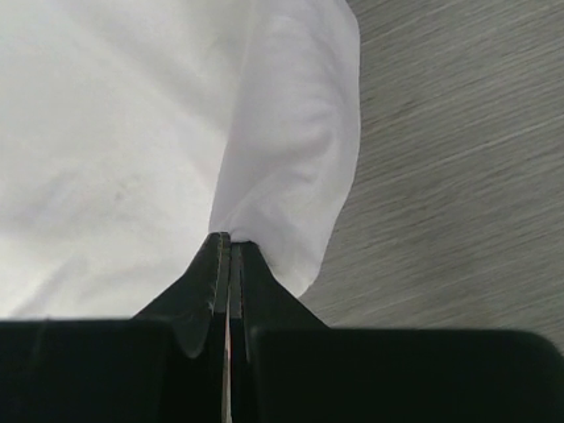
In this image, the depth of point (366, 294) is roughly 0.293 meters.
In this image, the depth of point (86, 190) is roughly 0.263 meters.
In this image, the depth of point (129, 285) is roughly 0.289 meters.
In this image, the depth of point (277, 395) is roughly 0.033 meters.
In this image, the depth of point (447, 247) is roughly 0.279 meters.
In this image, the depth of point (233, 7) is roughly 0.223 meters.
